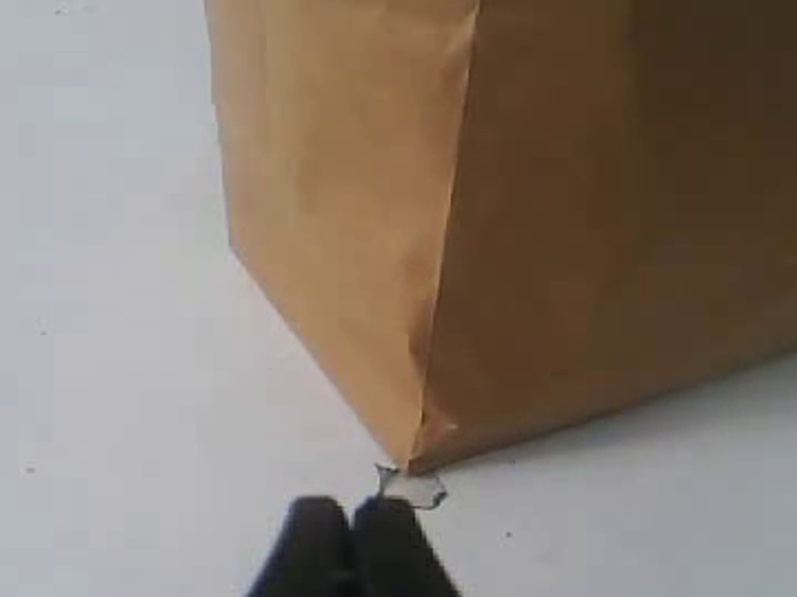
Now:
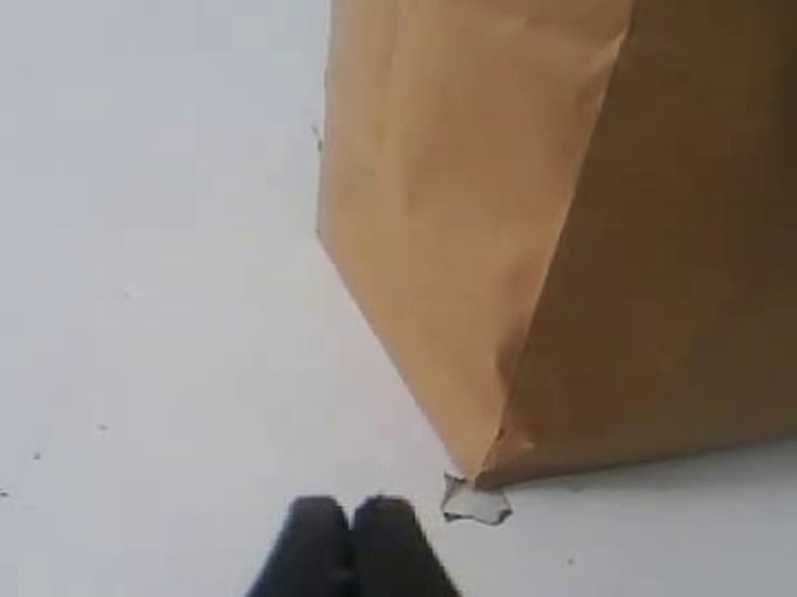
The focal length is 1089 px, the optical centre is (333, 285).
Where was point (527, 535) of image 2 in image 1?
[466, 515]
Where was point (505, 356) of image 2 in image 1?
[417, 341]
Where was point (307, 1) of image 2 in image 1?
[202, 14]
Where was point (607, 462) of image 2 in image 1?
[534, 431]
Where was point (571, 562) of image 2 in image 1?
[509, 535]
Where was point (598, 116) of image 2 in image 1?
[464, 93]
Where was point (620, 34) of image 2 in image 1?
[473, 10]
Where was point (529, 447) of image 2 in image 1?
[453, 428]
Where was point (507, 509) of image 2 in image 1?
[442, 491]
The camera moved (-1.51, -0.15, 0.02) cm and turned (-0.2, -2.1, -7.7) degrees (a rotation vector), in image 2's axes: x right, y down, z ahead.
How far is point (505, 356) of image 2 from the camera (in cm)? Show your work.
In image 1: (417, 341)
Lens distortion: small
Without the rotation = (417, 341) rotated by (0.2, 2.1, 7.7) degrees = (449, 351)
Disparity in x = 449 - 505 = -56 px
Pixels from centre = 449 - 333 = 116 px
Depth = (focal length * move right - pixels from centre * move ahead) / disparity = (1089 * (-1.51) - 116 * 0.02) / (-56) = (-1644.39 - 2.32) / (-56) = -1646.71 / (-56) = 29.4 cm
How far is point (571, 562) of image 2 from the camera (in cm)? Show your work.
In image 1: (509, 535)
Lens distortion: small
Without the rotation = (509, 535) rotated by (0.2, 2.1, 7.7) degrees = (515, 557)
Disparity in x = 515 - 571 = -56 px
Pixels from centre = 515 - 333 = 182 px
Depth = (focal length * move right - pixels from centre * move ahead) / disparity = (1089 * (-1.51) - 182 * 0.02) / (-56) = (-1644.39 - 3.64) / (-56) = -1648.03 / (-56) = 29.4 cm
